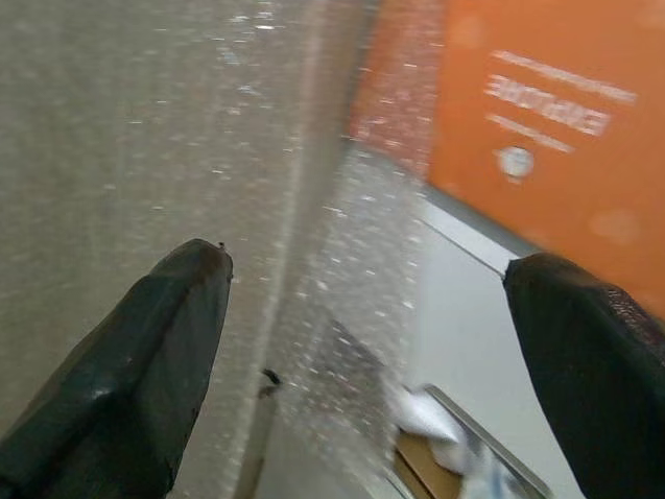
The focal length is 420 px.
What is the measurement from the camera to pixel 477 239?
0.267 meters

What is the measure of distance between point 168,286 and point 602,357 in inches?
2.80

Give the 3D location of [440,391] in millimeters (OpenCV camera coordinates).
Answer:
(81, 107, 319)

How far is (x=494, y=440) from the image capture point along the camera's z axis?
1.007 feet

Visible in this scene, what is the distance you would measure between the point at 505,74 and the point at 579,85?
0.126 ft

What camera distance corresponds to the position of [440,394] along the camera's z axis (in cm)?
32.0

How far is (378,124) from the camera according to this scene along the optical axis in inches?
11.19

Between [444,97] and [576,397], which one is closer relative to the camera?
[576,397]

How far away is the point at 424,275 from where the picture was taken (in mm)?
291

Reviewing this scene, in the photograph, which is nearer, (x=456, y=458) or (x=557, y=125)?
(x=557, y=125)

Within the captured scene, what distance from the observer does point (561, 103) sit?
21.9 cm

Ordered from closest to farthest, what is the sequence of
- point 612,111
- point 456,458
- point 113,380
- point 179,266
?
point 113,380
point 179,266
point 612,111
point 456,458

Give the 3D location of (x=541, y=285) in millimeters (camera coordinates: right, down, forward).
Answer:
(42, 7, 84)

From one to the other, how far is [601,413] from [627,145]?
187 millimetres

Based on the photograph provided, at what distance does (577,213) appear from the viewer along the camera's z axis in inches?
8.98

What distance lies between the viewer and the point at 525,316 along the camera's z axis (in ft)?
0.299

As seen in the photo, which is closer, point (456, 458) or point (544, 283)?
point (544, 283)

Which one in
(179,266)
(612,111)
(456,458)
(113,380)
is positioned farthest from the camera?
(456,458)

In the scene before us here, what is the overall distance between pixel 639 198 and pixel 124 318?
0.236 m

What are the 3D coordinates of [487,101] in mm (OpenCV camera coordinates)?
(89, -85, 242)

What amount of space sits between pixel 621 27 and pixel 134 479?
251 mm

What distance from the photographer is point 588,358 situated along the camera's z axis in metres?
0.070

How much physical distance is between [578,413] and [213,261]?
7.4cm
